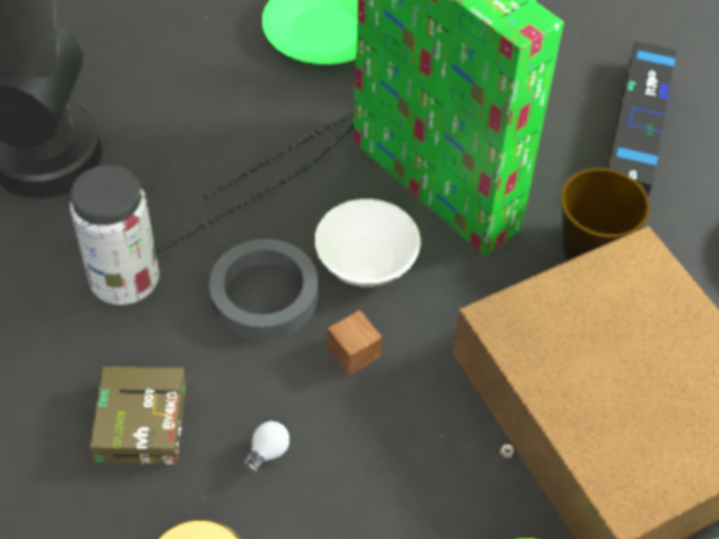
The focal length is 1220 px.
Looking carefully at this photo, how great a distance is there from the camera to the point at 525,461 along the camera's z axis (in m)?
1.091

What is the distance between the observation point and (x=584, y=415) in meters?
1.037

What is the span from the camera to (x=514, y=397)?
3.471ft

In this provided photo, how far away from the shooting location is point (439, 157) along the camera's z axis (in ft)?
3.910

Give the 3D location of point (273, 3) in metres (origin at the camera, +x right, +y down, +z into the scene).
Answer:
(-0.100, -0.309, 1.415)

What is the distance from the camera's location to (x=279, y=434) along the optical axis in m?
1.073

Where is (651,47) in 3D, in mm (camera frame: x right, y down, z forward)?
(329, -251, 1357)

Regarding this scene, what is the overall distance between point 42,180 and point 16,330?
161mm

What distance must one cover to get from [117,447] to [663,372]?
0.478 metres

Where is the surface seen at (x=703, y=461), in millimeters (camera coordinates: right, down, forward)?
(287, 160, 1013)

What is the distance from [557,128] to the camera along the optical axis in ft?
4.377

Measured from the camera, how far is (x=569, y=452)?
3.333 feet

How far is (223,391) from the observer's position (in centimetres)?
113.1

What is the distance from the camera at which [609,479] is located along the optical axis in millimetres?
1002
